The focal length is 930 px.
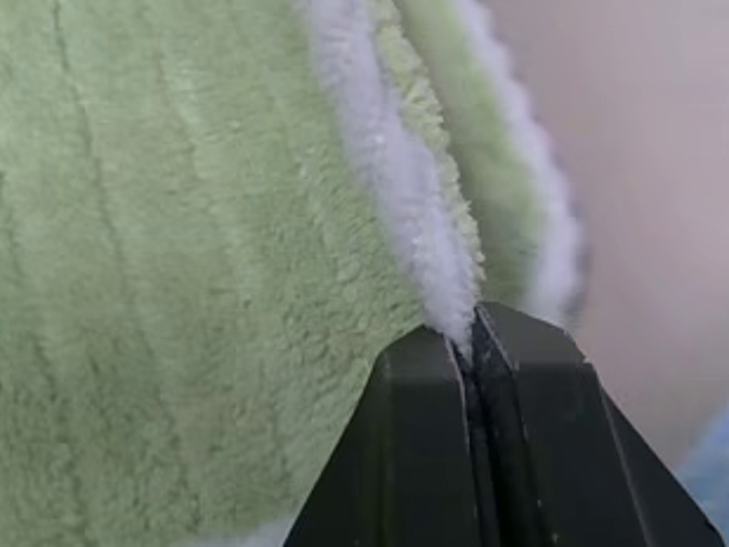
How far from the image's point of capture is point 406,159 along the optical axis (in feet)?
0.34

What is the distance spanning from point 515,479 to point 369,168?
0.174 feet

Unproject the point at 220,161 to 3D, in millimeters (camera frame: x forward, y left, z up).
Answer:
(116, 18, 14)

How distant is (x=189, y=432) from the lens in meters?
0.10

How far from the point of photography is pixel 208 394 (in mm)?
105

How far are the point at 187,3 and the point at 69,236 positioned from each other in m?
0.04

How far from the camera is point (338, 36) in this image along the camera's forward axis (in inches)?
4.68

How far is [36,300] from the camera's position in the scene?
0.11 metres

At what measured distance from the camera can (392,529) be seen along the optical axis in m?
0.06

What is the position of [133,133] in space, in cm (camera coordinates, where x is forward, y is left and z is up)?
(11.7, 2.9, 1.8)

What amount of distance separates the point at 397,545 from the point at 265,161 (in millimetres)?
64

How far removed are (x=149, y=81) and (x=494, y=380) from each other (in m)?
0.07

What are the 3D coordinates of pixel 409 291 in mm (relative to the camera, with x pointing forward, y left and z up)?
(109, -5, -2)

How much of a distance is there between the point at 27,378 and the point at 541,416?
6.0 cm

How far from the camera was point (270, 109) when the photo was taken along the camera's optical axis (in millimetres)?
119

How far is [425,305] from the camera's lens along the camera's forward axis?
0.09 metres

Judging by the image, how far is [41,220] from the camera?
0.11 meters
